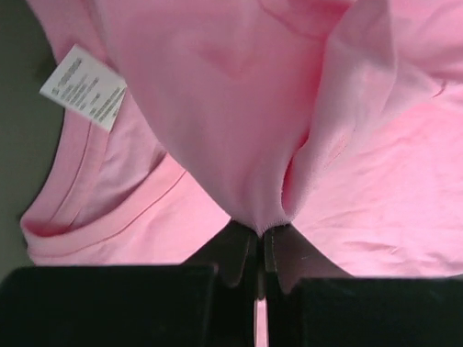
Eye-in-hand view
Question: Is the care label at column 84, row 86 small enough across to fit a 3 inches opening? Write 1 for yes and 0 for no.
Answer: 1

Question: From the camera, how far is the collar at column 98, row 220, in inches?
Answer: It's roughly 9 inches from the lens.

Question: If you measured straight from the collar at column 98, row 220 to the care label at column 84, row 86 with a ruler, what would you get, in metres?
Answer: I get 0.09 metres.

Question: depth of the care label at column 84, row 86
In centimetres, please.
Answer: Close to 19 centimetres.

